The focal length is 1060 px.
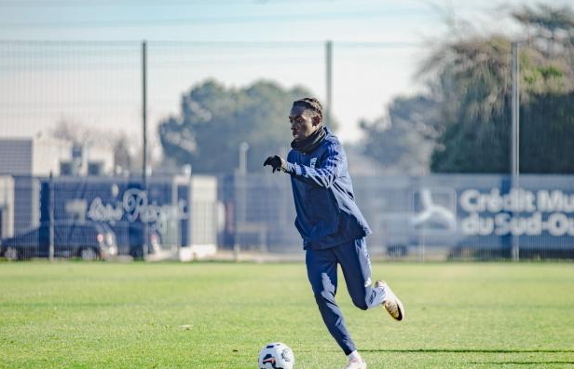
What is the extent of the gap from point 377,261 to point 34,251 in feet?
32.8

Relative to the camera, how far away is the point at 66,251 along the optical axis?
101ft

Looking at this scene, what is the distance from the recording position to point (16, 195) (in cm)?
3167

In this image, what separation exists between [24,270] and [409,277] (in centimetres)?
880

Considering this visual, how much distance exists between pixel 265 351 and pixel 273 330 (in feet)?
11.6

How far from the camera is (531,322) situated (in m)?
13.1

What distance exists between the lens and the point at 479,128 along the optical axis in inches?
1472

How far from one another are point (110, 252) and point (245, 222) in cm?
436

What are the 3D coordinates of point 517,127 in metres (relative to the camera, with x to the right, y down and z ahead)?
(7.20, -1.79, 33.07)

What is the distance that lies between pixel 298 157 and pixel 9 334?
4.04m

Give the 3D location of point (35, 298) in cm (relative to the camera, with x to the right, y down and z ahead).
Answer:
(-366, 167, 1558)

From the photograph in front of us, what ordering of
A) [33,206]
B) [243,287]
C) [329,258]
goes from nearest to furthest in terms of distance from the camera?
[329,258] → [243,287] → [33,206]

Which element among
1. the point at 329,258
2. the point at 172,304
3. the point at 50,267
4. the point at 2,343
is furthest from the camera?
the point at 50,267

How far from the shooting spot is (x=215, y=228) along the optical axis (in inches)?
1292

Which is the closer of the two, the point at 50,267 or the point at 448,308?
the point at 448,308

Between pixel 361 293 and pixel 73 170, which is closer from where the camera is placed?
pixel 361 293

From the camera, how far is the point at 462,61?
3882 centimetres

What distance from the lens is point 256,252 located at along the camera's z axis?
32.8 meters

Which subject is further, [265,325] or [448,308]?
[448,308]

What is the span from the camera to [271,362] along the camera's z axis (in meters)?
8.04

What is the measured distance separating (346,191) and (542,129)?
28500 mm

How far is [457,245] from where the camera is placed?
32159 millimetres

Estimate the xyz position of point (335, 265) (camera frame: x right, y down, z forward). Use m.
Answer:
(0.39, 0.64, 8.42)
